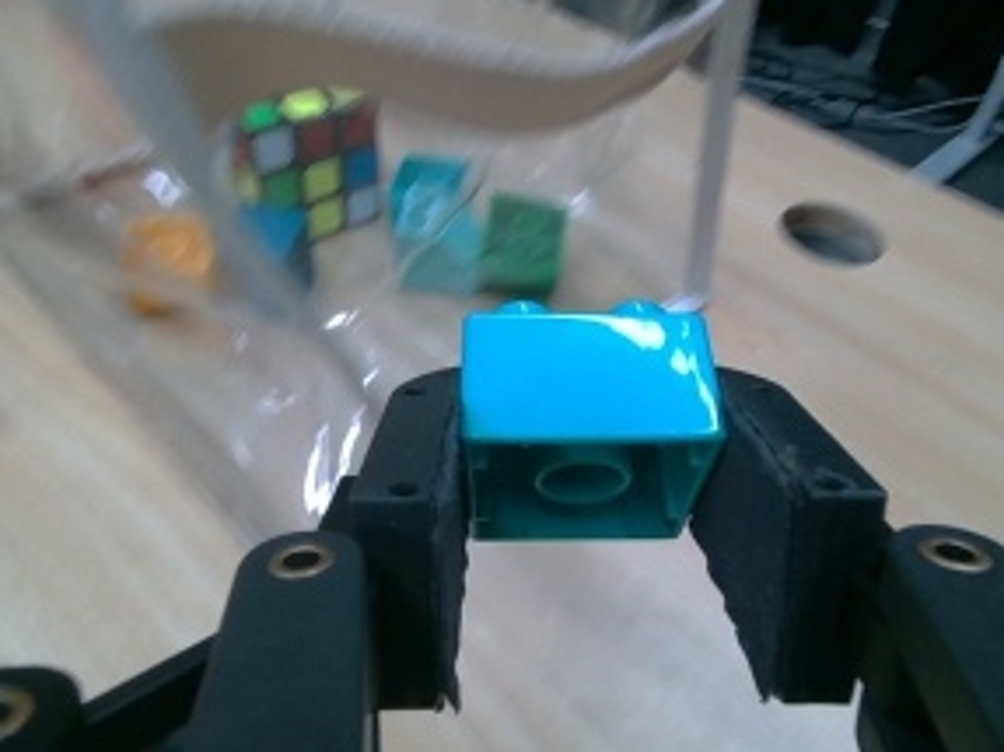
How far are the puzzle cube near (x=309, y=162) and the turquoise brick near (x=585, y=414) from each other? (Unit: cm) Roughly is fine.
That's roughly 25 centimeters.
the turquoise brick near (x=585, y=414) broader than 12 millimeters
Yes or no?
Yes
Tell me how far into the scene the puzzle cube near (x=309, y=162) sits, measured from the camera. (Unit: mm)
It's 299 millimeters away.
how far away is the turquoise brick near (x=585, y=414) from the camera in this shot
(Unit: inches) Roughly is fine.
It's about 3 inches away.
